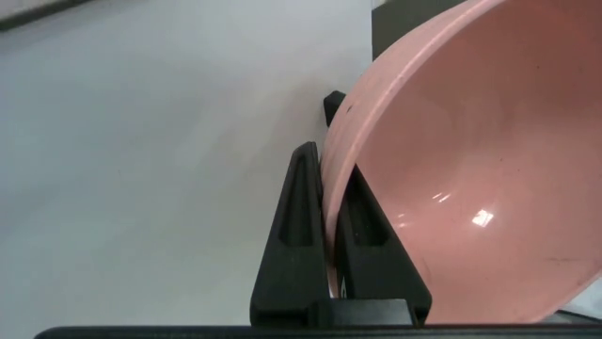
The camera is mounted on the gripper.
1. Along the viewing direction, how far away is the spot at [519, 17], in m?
0.113
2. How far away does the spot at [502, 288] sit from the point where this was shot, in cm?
15.5
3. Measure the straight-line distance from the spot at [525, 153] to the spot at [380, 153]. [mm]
77
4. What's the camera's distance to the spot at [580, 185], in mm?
149
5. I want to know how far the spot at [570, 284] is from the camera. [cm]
14.8
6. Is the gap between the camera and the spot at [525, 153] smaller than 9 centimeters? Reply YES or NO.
NO
